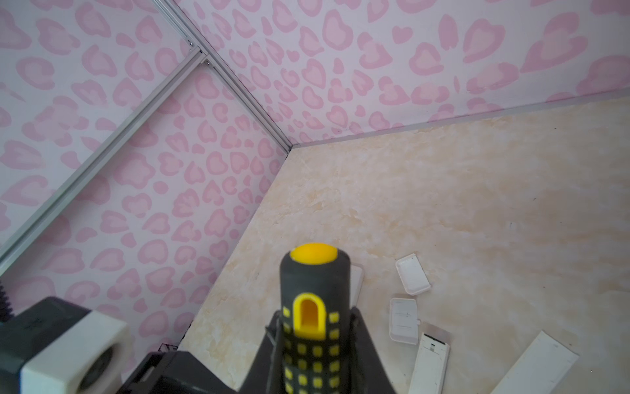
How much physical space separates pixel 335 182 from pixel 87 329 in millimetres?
520

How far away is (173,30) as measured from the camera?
622 mm

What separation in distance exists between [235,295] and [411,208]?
1.553ft

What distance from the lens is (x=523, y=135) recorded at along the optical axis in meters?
0.369

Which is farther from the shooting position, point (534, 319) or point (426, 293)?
point (426, 293)

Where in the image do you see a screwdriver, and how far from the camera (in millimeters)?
(315, 307), 71 millimeters

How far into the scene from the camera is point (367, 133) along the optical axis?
645 mm

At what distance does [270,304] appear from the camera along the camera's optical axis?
1.608 ft

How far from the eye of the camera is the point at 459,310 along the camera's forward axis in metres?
0.295

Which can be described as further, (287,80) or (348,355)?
(287,80)

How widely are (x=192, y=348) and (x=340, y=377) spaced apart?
0.671 metres

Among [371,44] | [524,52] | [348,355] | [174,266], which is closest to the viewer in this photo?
[348,355]

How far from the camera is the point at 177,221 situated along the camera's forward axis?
2.169ft

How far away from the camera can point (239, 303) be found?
550 millimetres

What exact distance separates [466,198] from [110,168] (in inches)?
31.03

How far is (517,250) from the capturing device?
0.293 m

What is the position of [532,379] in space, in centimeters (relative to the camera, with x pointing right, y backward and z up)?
(22.8, -22.9, -17.7)

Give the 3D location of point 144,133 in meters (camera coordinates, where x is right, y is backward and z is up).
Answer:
(-0.455, -0.593, 0.162)
